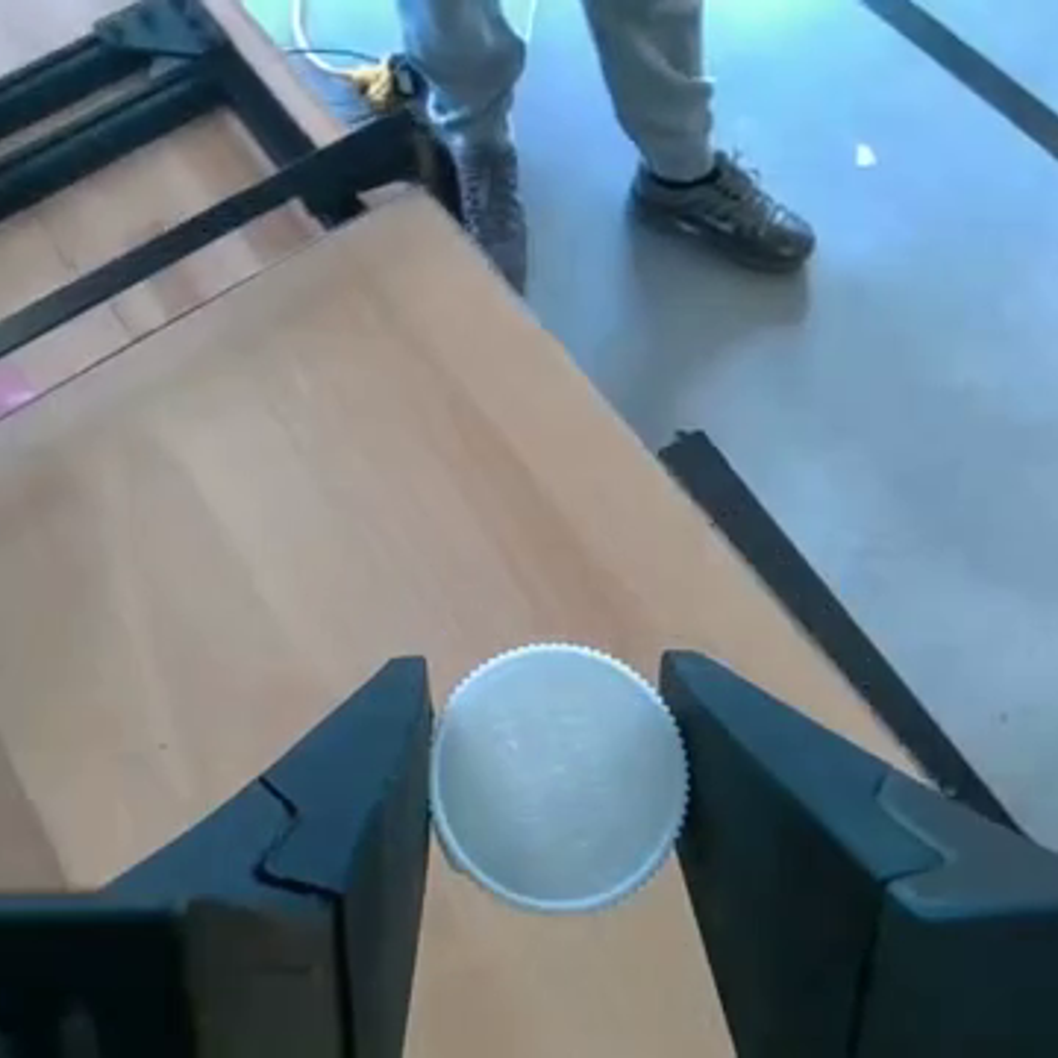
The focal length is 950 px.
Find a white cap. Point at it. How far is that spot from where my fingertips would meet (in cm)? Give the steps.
Where the fingertips would meet: pixel (558, 691), depth ≈ 10.9 cm
White cap: pixel (556, 733), depth ≈ 9.5 cm
Forward = object depth − fingertip depth = 9.5 − 10.9 = -1.4 cm
Right of the fingertips ≈ -0.1 cm
Down from the fingertips ≈ 0.2 cm
Total distance = √(forward² + right² + down²) = √((-1.4)² + (-0.1)² + 0.2²) = 1.4 cm
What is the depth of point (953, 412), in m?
1.381
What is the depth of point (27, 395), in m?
0.291
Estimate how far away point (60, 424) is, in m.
0.287
